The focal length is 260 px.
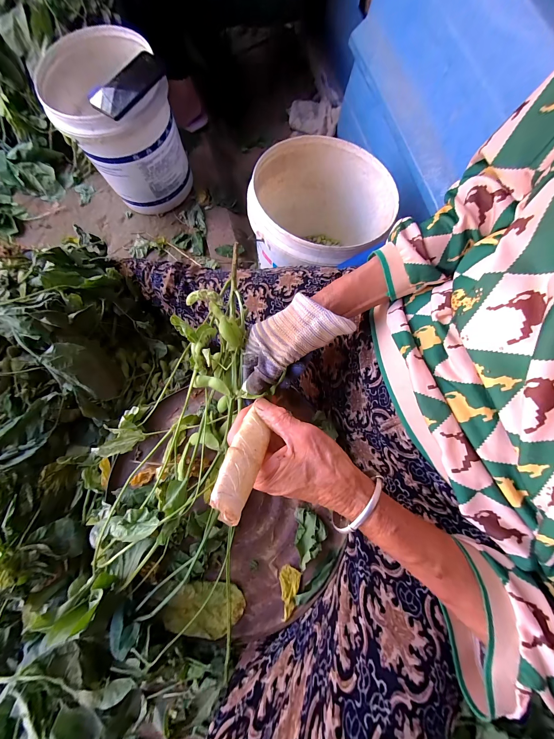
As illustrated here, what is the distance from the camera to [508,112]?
0.40 metres

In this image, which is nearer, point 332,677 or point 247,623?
point 332,677

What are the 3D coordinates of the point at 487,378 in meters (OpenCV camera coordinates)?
(0.155, 0.006, 0.194)

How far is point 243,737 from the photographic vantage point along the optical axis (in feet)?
0.67

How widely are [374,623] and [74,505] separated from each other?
367mm

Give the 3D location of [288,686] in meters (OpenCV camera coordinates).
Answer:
(0.010, 0.259, 0.215)

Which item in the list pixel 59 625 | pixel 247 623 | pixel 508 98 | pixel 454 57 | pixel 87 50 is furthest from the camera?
pixel 87 50

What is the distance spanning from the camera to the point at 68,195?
2.650ft

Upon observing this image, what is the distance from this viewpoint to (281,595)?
10.96 inches

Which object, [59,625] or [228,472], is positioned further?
[59,625]

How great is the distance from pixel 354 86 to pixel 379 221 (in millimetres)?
410

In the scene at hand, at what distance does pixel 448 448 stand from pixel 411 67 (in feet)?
2.38

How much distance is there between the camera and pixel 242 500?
17.3 centimetres

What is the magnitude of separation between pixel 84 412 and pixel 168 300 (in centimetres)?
21.6

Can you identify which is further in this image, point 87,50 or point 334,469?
point 87,50

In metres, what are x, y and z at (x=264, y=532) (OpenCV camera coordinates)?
(-0.014, 0.182, 0.295)

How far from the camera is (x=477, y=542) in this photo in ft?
0.74

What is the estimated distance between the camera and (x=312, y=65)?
0.95 meters

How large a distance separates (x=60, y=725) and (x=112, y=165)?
3.119 feet

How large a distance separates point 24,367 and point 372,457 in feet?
1.58

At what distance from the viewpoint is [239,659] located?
0.955ft

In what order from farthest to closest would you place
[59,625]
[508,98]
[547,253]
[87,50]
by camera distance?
[87,50]
[508,98]
[59,625]
[547,253]

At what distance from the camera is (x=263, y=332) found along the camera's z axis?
0.934 ft
